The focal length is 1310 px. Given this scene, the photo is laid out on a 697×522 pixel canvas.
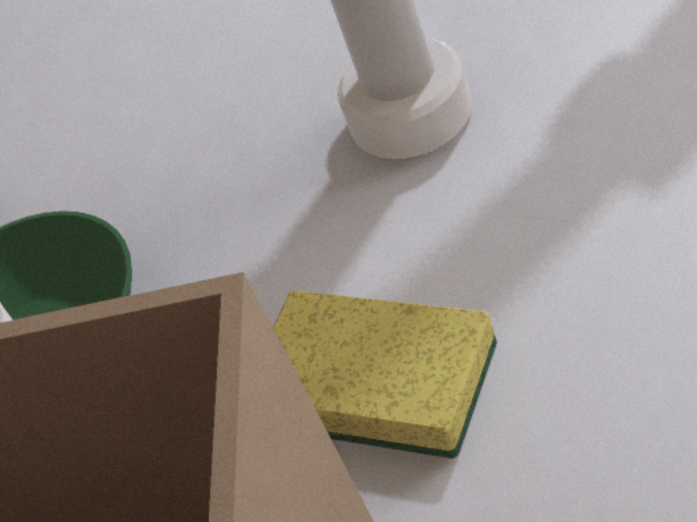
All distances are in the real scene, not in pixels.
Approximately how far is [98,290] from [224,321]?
354mm

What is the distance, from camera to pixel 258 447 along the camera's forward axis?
1.319 feet

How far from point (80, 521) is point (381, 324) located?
7.64 inches

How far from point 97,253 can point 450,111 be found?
217mm

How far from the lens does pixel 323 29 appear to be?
0.86 meters

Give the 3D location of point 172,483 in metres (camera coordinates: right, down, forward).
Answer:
(-0.068, 0.085, 0.504)

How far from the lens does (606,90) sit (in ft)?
2.47

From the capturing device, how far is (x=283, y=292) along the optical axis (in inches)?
28.38

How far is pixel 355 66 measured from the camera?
2.443 ft

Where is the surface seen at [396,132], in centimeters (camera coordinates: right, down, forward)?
(2.7, -7.2, 74.3)

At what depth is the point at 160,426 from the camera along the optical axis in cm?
47.6

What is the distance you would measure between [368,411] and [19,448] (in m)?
0.19

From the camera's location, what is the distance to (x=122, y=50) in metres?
0.91

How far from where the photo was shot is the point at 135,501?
0.51 meters
